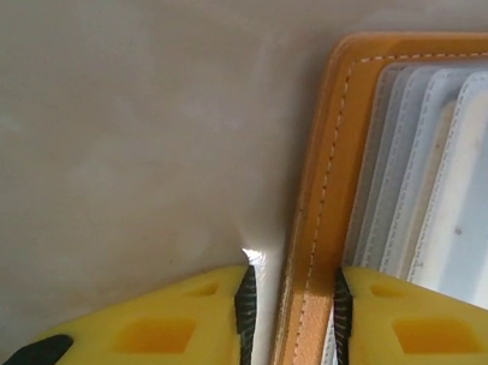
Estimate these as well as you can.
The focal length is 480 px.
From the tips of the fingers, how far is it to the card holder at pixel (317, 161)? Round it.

I estimate 0.03 meters.

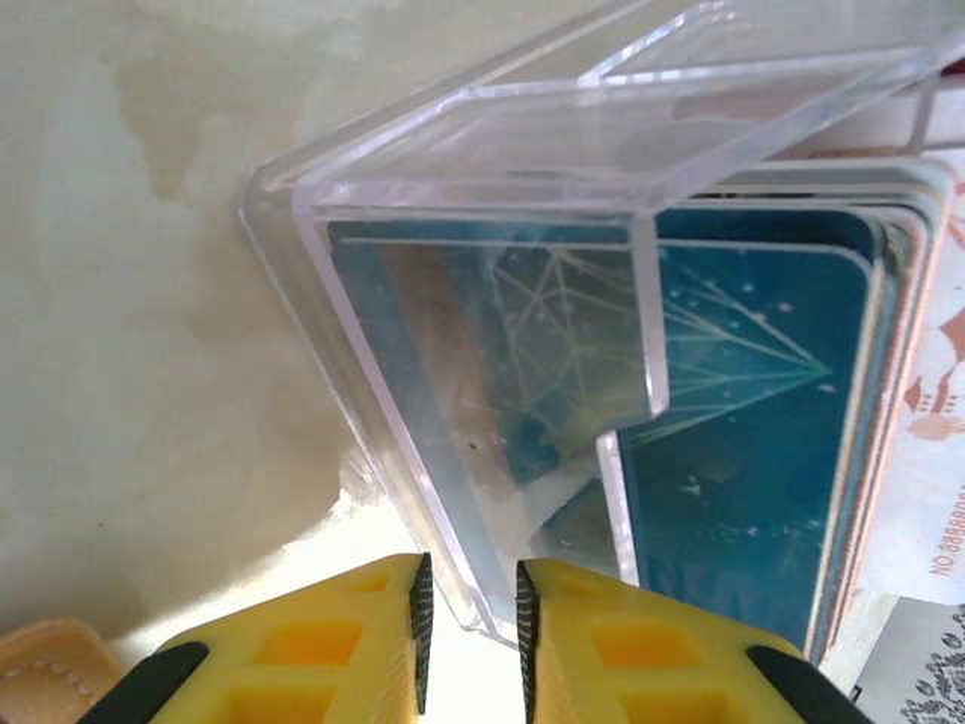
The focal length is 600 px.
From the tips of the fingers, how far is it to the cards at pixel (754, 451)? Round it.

I estimate 0.05 meters.

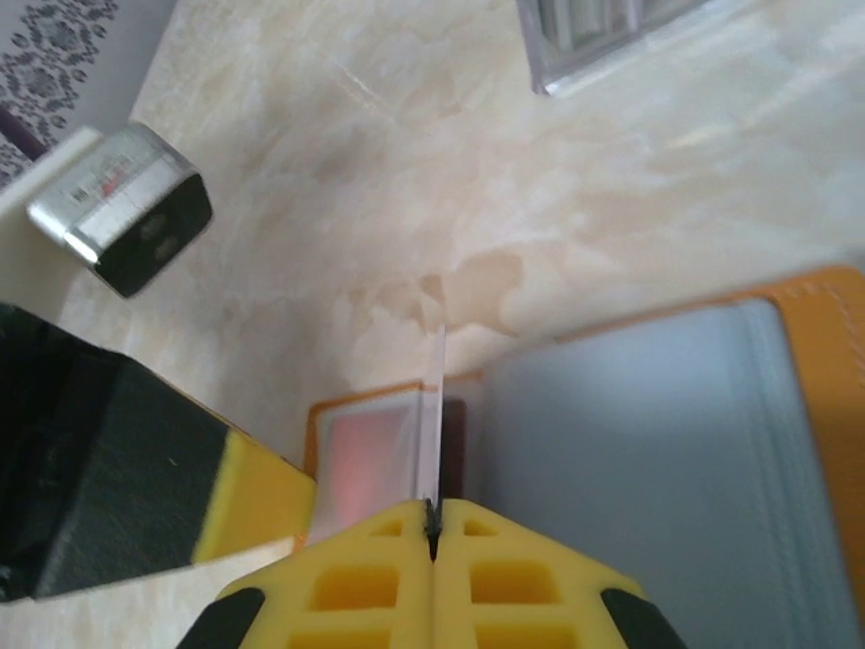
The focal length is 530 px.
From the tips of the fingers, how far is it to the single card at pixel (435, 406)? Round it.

I estimate 0.06 meters.

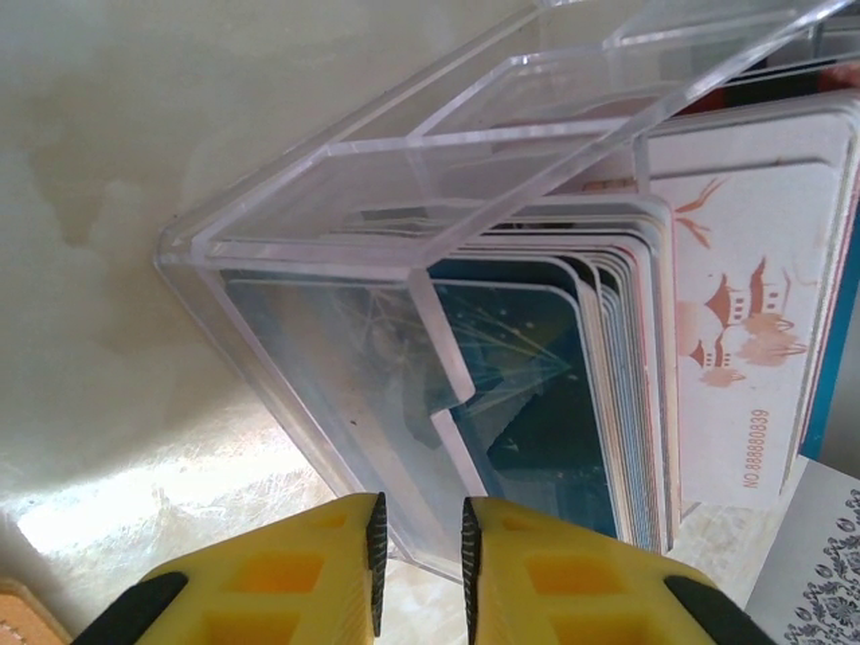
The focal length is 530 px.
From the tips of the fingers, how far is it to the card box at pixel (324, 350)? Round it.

I estimate 0.04 meters.

